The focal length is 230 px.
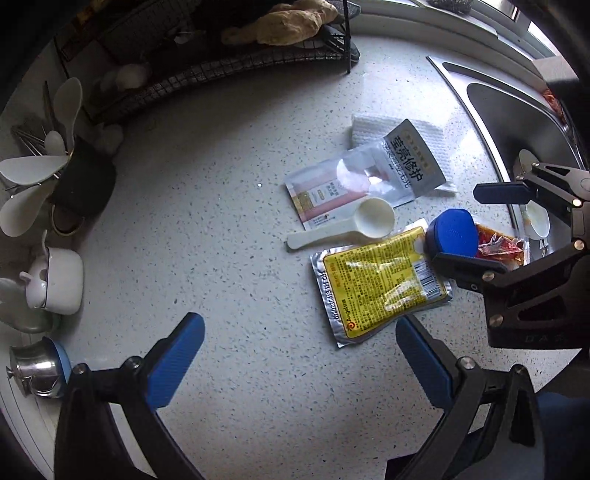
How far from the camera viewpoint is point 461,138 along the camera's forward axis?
0.17m

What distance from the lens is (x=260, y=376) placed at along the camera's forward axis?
0.495 feet

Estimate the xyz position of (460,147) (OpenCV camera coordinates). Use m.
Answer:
(0.169, -0.107, 0.171)

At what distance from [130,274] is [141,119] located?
0.23 metres

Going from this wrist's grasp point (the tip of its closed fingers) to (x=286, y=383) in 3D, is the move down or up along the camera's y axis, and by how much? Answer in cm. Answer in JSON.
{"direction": "down", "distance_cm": 6.4}

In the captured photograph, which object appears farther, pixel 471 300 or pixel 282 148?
pixel 282 148

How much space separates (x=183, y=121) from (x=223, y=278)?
0.20m

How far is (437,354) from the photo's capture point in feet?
0.22

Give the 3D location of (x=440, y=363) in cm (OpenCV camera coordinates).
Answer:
(5.3, 4.2, 6.4)

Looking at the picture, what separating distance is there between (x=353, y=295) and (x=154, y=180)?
226mm

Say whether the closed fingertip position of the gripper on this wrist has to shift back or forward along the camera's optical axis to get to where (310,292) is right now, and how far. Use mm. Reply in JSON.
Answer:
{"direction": "forward", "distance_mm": 29}

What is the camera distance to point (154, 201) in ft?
0.64

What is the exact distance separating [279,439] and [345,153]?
0.25 metres

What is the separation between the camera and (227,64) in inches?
7.28

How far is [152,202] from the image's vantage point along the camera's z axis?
19.4 centimetres

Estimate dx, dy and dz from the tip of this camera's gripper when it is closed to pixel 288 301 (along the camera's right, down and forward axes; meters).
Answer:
(-0.006, 0.002, 0.030)

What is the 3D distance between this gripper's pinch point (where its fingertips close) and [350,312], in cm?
4.1

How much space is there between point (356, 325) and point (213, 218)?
0.14 m

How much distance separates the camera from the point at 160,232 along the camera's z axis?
0.18m

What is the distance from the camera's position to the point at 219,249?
0.17m

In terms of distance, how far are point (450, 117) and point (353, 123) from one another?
132mm

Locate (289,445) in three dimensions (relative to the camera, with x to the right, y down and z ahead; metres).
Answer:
(-0.007, 0.161, 0.136)

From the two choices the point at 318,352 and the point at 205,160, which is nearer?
the point at 318,352

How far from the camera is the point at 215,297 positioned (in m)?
0.17

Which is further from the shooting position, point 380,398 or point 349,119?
point 349,119
